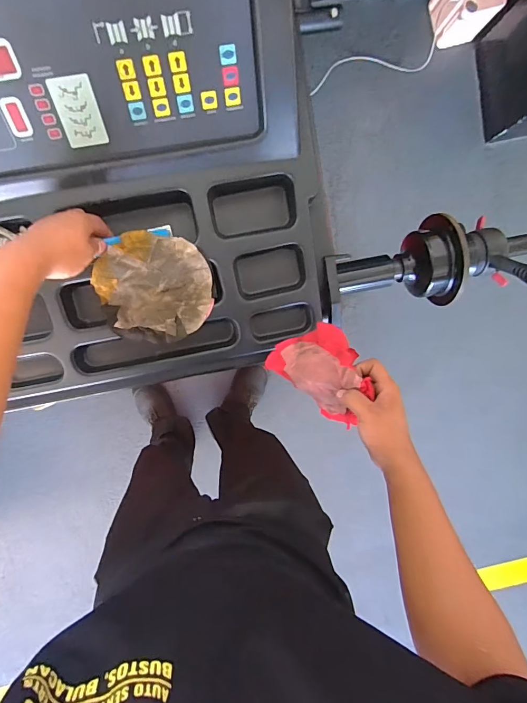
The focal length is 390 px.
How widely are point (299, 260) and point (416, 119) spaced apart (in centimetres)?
107.3

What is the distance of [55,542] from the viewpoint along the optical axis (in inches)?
56.11

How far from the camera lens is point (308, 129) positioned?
0.559 metres

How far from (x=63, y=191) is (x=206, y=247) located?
0.206m

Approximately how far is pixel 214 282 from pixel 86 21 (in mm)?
319

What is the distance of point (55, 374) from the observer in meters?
0.602

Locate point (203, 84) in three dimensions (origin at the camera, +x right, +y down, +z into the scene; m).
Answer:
(-0.073, -0.326, 0.481)

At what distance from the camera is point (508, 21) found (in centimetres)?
125.8

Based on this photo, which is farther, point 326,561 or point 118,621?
point 326,561

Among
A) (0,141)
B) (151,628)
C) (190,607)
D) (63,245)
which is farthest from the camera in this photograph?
(0,141)

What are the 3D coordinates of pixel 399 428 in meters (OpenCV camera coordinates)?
(0.164, 0.094, 0.474)

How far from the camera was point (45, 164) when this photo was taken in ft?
1.671

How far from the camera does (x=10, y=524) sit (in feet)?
4.831

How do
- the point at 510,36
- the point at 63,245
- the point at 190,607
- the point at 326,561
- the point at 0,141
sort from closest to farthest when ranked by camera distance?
the point at 190,607 < the point at 63,245 < the point at 0,141 < the point at 326,561 < the point at 510,36

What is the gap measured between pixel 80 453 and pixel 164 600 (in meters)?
1.310

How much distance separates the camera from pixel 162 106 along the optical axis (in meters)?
0.488

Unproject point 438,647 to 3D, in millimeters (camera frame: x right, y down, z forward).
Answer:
(176, 299, 394)

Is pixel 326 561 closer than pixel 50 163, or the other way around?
pixel 50 163

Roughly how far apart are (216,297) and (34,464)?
1.323 m

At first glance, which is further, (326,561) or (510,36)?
(510,36)

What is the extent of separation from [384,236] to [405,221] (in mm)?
89

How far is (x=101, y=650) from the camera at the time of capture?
9.90 inches

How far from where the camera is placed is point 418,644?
16.29 inches
